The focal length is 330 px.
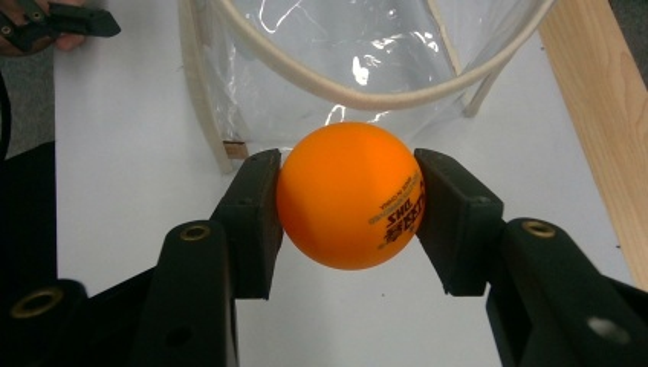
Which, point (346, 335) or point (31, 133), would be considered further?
point (31, 133)

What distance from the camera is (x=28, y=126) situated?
1138mm

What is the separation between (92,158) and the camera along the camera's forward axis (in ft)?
1.054

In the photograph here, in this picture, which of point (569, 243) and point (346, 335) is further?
point (346, 335)

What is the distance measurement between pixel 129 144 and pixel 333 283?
0.779ft

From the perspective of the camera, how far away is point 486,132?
314 millimetres

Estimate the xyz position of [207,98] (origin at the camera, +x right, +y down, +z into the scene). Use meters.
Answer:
(-0.070, -0.051, 0.198)

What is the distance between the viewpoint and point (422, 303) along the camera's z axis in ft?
0.936

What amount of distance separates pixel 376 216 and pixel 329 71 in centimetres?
27.4

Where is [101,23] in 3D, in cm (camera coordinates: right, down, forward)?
(-16.8, -12.1, 25.0)

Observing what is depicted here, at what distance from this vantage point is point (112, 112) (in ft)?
1.085

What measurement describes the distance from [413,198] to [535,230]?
2.9cm

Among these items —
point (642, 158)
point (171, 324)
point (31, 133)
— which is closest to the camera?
point (171, 324)

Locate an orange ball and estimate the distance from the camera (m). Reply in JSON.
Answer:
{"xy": [347, 198], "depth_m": 0.086}

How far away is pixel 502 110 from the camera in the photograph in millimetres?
318

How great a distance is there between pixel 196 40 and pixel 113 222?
0.745 ft

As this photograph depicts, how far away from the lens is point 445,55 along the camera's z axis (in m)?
0.330

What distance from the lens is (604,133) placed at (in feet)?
1.084
